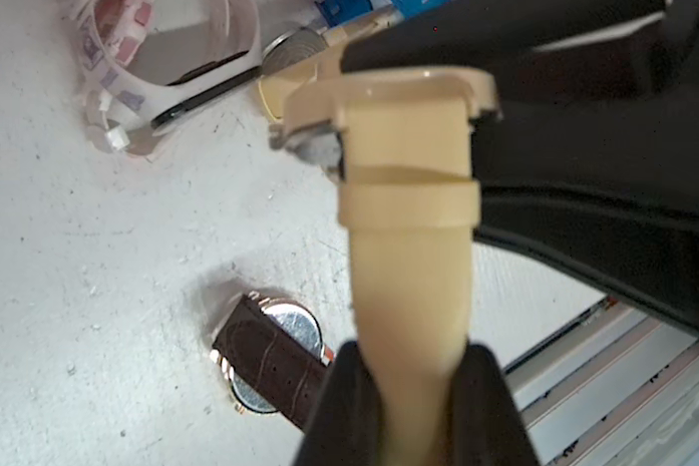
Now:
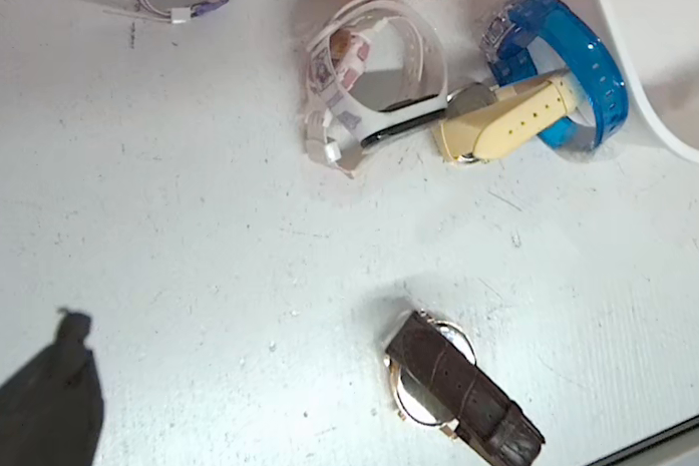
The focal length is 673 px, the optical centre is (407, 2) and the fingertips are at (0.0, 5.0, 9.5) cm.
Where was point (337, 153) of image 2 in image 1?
[123, 139]
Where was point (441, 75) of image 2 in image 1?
[253, 26]
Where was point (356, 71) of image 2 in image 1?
[135, 39]
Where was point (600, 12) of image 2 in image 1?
out of view
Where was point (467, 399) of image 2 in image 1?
[300, 394]
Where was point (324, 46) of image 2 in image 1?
[89, 13]
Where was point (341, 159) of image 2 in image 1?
[130, 145]
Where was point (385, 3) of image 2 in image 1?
out of view
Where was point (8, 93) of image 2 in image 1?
out of view
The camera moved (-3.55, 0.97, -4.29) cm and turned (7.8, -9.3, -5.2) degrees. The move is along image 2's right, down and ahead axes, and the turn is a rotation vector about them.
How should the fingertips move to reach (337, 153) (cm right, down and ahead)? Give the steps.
Same point in image 1: (123, 139)
Lens distortion: small
With the camera's turn undone = (123, 139) rotated by (-7.8, 9.3, 5.2) degrees = (222, 206)
Shift in x = 222 - 337 = -115 px
Pixels from centre = 222 - 407 = -185 px
Depth = (focal length * move right - pixels from centre * move ahead) / shift = (673 * (-3.55) - (-185) * (-4.29)) / (-115) = (-2389.15 - 793.65) / (-115) = -3182.8 / (-115) = 27.7 cm
Right of the camera: about -2.9 cm
Down from the camera: about 5.8 cm
Offset = (right, down, depth) - fingertips = (-2.9, 5.8, 27.7) - (0.0, 5.0, 9.5) = (-2.9, 0.8, 18.2) cm
Would the fingertips close on that exact spot? no
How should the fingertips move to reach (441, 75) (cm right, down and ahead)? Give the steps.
Same point in image 1: (253, 26)
Lens distortion: small
With the camera's turn undone = (253, 26) rotated by (-7.8, 9.3, 5.2) degrees = (358, 108)
Shift in x = 358 - 441 = -83 px
Pixels from centre = 358 - 407 = -49 px
Depth = (focal length * move right - pixels from centre * move ahead) / shift = (673 * (-3.55) - (-49) * (-4.29)) / (-83) = (-2389.15 - 210.21) / (-83) = -2599.36 / (-83) = 31.3 cm
Right of the camera: about 1.6 cm
Down from the camera: about 3.2 cm
Offset = (right, down, depth) - fingertips = (1.6, 3.2, 31.3) - (0.0, 5.0, 9.5) = (1.6, -1.8, 21.8) cm
Would the fingertips close on that exact spot? no
